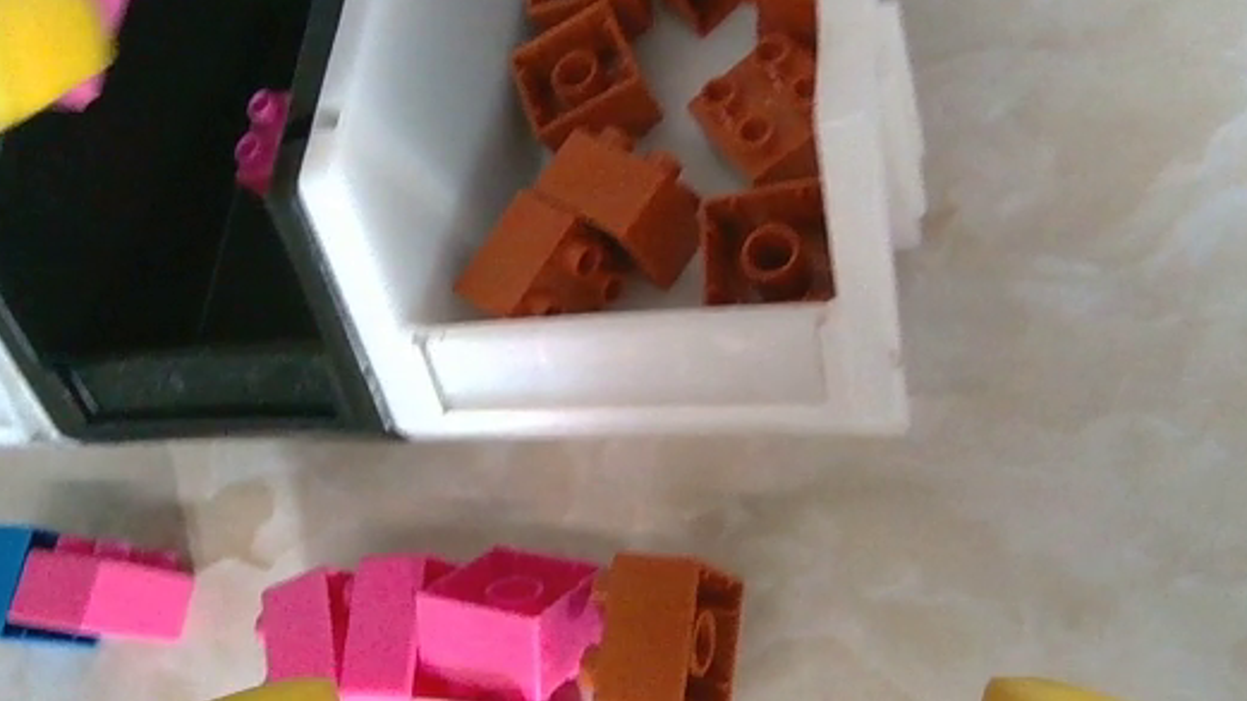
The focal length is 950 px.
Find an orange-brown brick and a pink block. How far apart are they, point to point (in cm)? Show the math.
Orange-brown brick: at (621, 192), depth ≈ 22.4 cm
Pink block: at (89, 594), depth ≈ 24.9 cm
Gap in the image plane ≈ 17.5 cm
Depth gap = 24.9 - 22.4 = 2.5 cm
Total distance = √(gap in the image plane² + depth gap²) = √(17.5² + 2.5²) = 17.7 cm
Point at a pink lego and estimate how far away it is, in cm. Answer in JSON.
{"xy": [508, 623], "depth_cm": 19.7}
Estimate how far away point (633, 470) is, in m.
0.237
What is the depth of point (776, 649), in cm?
20.9
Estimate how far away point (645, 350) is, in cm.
19.8
